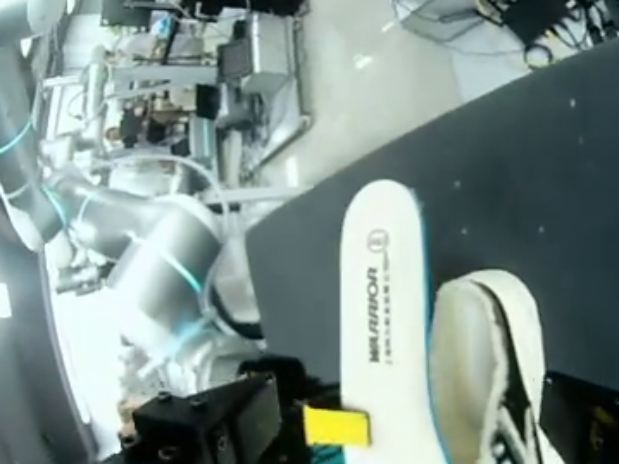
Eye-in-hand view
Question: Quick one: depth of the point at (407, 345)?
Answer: 162 millimetres.

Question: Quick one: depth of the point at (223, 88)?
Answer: 2227 millimetres.

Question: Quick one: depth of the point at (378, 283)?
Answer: 183 millimetres.

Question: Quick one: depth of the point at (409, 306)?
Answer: 164 millimetres.

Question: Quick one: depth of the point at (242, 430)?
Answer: 82 millimetres.

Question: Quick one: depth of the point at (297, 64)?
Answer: 1928 millimetres.

